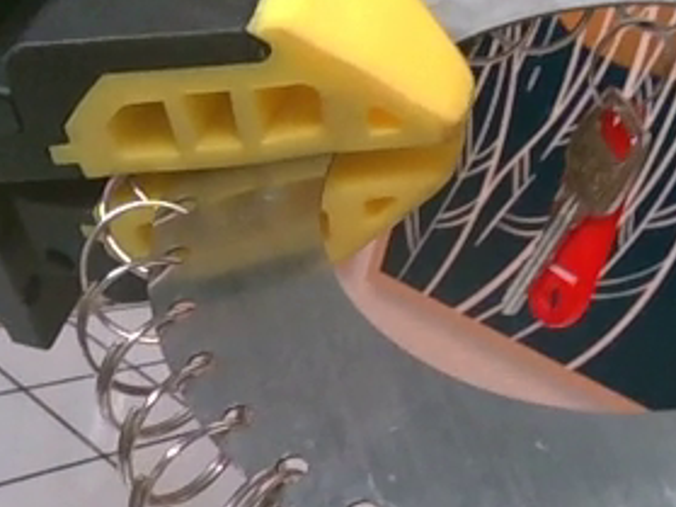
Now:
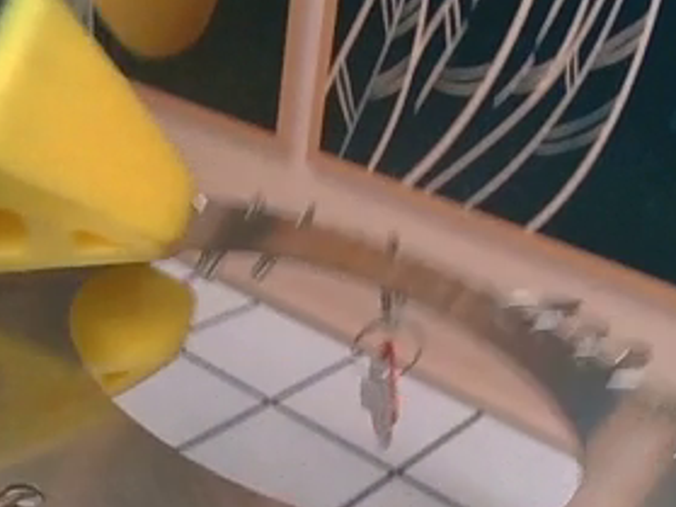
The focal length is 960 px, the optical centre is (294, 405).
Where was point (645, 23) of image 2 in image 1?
out of view
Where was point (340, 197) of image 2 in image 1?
[395, 312]
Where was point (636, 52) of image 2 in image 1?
out of view
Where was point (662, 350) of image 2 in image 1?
out of view
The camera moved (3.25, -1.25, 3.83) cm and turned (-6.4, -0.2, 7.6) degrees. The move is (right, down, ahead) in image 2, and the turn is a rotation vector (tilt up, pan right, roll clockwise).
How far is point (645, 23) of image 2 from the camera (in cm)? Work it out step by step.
In image 1: out of view, so can't triangulate
Depth by eye: about 52.0 cm
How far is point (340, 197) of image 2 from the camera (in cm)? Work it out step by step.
In image 1: (395, 312)
Lens distortion: small
Without the rotation = (395, 312) rotated by (6.4, 0.2, -7.6) degrees = (380, 189)
Parallax in x = 380 - 340 = 40 px
Pixels from centre = 380 - 294 = 86 px
Depth = (focal length * move right - pixels from centre * move ahead) / parallax = (960 * 3.25 - 86 * 3.83) / 40 = (3120 - 329.38) / 40 = 2790.62 / 40 = 69.8 cm
